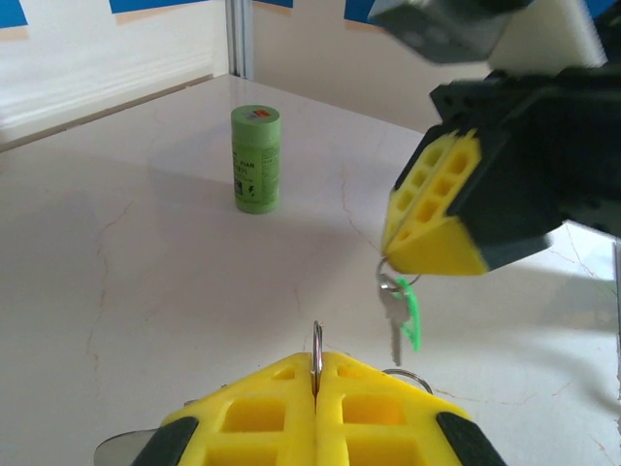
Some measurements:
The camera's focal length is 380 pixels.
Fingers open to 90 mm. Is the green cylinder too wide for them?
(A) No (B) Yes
A
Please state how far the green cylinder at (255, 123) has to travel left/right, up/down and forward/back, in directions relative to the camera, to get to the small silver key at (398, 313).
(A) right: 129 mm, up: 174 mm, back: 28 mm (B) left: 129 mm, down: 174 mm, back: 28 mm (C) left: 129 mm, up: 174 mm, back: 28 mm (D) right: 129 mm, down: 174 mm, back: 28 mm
D
